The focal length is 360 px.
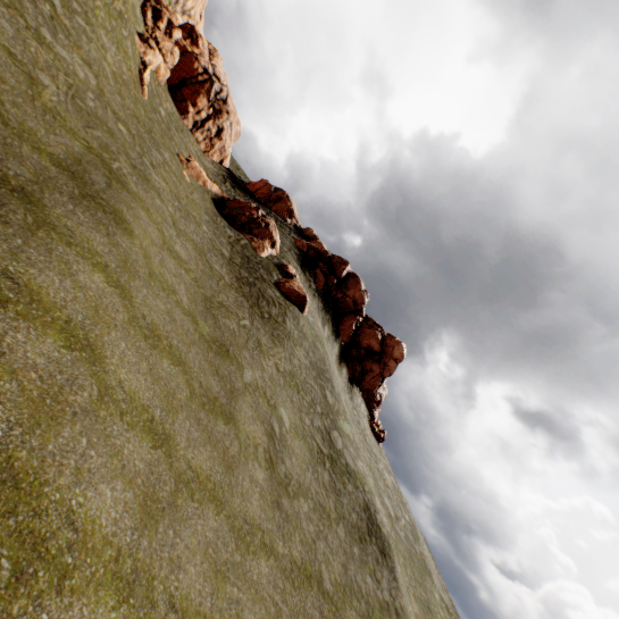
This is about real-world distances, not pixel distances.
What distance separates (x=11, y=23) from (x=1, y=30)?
1.14 m

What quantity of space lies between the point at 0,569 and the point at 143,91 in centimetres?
2826

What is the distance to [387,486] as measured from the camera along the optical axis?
33.5 meters

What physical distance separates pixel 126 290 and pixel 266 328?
1147cm

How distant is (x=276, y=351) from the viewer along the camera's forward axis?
2059cm

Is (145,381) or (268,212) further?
(268,212)

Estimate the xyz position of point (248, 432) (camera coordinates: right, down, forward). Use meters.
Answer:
(-2.39, 4.76, 13.72)

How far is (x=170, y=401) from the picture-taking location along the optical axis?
9826 mm

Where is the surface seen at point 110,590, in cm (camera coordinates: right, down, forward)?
(-317, 447, 545)

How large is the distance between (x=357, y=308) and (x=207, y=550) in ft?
99.1

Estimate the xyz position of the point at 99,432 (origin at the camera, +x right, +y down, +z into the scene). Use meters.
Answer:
(-3.92, 2.29, 6.50)

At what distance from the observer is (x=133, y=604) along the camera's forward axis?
5.79 metres

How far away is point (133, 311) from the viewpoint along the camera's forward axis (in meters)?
10.0

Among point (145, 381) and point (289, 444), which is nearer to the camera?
point (145, 381)

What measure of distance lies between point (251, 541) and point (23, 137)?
13.3m

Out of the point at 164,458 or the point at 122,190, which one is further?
the point at 122,190

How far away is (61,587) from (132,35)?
1182 inches

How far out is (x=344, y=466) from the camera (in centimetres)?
2105

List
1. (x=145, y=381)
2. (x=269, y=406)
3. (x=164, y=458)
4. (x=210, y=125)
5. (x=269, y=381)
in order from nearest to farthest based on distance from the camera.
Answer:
1. (x=164, y=458)
2. (x=145, y=381)
3. (x=269, y=406)
4. (x=269, y=381)
5. (x=210, y=125)

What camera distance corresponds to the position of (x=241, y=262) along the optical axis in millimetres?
24032

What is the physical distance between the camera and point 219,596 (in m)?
8.22

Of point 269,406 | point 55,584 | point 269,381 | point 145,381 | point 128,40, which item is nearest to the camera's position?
point 55,584

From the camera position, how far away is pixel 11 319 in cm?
584
